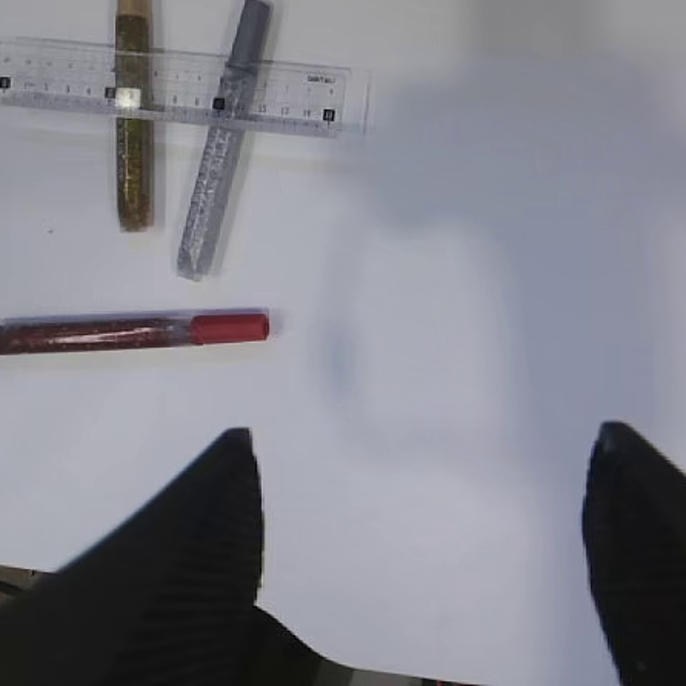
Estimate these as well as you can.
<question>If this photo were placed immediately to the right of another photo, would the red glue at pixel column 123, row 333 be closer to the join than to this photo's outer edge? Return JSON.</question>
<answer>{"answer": "yes"}</answer>
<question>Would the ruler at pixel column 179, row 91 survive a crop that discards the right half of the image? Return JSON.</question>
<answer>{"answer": "yes"}</answer>
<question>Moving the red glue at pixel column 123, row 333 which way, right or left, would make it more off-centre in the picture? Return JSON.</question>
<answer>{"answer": "left"}</answer>
